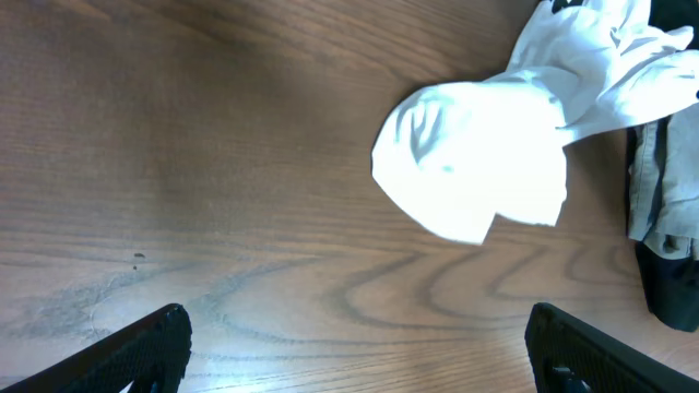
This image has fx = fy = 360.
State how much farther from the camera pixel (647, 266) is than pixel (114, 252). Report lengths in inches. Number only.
10.9
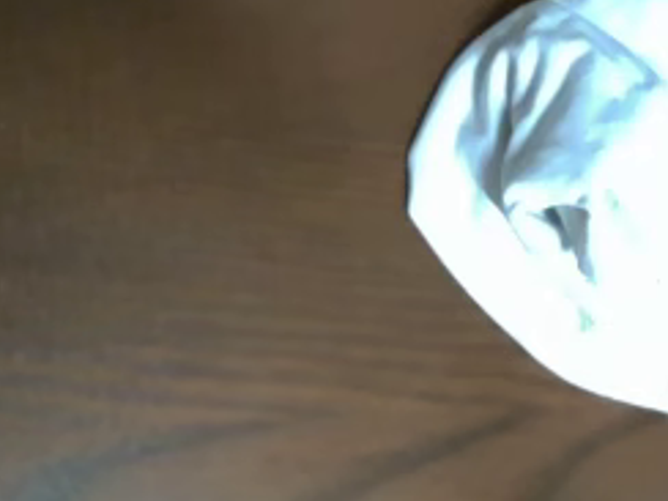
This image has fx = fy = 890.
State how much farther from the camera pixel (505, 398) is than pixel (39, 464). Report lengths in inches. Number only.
2.9
